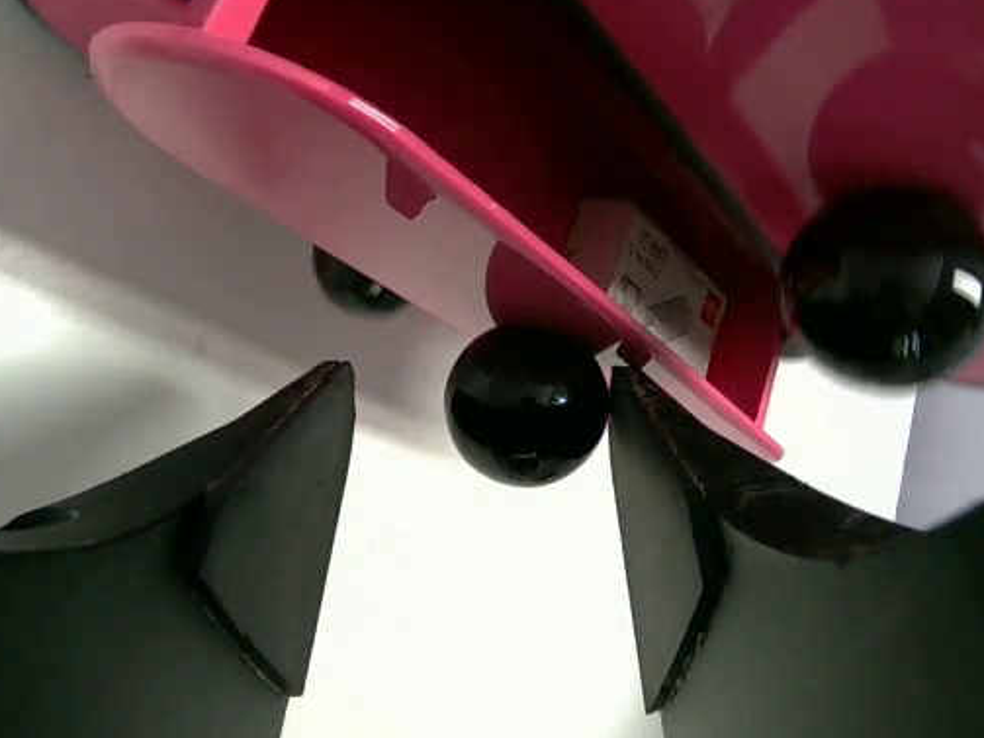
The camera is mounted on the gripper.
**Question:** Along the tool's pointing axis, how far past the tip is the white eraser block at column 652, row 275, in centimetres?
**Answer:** ~3.8 cm

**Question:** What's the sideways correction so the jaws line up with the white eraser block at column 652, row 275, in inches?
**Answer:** 1.6 in right

